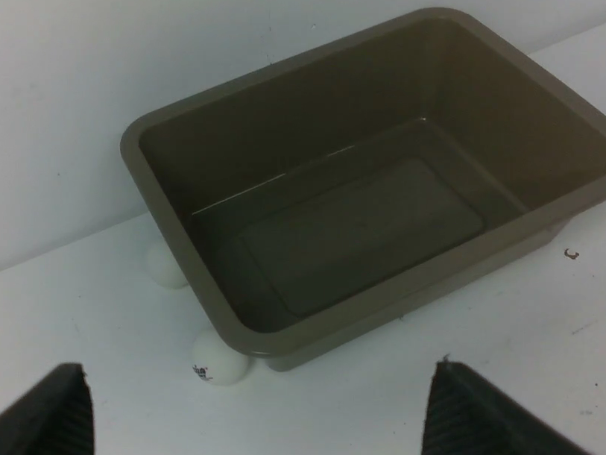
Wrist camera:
Find the distance between pixel <294, 302> and the camera. In millimetres, please. Answer in JSON. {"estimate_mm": 499}
how far away is pixel <289, 393> from the camera in this shot
In millimetres, please. Answer in JSON. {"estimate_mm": 455}
Could you tell me how far apart pixel <125, 287> and pixel <289, 393> really are? In millimetres, please. Answer in JSON. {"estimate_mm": 156}
Find the depth of pixel <395, 233>. In millimetres, please. Answer in JSON. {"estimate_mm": 540}
please estimate depth for pixel <125, 287>
In millimetres, please. Answer in JSON. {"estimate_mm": 514}
Guess how far pixel <153, 248> is from the lens. In millimetres, please. Answer in JSON. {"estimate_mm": 489}
What distance separates pixel <159, 28> from the camera? In millimetres, please. Answer in JSON. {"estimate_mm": 464}
How far back from the lens is pixel <166, 165>? In millimetres, please. Answer in JSON. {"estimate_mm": 516}
